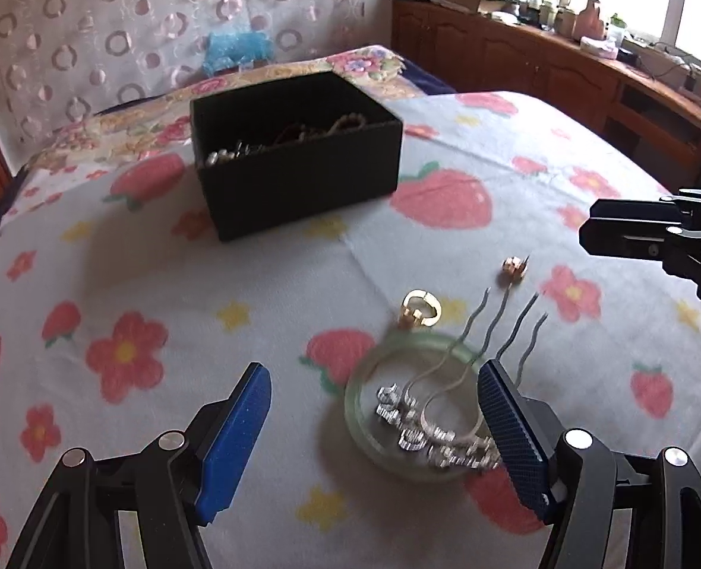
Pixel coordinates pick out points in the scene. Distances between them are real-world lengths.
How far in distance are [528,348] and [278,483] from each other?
13.5cm

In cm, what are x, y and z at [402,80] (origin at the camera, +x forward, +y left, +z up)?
(114.2, -17.5, 72.4)

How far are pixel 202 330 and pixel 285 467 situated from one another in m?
0.084

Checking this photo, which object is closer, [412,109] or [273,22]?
[412,109]

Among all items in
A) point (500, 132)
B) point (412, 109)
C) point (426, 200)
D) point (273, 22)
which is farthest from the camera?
point (273, 22)

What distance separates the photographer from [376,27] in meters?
1.836

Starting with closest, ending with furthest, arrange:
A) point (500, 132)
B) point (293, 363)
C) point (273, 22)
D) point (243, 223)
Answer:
point (293, 363)
point (243, 223)
point (500, 132)
point (273, 22)

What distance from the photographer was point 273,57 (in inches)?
68.57

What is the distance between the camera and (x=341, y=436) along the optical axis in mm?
145

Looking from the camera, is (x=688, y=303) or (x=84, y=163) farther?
(x=84, y=163)

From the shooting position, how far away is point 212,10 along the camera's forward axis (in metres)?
1.430

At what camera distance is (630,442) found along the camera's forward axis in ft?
0.425

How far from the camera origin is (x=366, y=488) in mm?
130

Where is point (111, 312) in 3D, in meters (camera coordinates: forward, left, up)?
(0.186, 0.144, -0.018)

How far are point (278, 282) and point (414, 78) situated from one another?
1.234 meters

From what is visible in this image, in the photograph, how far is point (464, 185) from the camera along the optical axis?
261mm

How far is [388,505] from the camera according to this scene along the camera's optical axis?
0.125 metres

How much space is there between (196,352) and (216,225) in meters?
0.079

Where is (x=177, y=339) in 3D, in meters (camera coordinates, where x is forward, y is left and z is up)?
(0.175, 0.091, -0.029)

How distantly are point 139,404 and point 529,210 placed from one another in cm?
27.7

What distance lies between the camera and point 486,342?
173 mm

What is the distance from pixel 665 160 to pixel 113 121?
80.21 inches
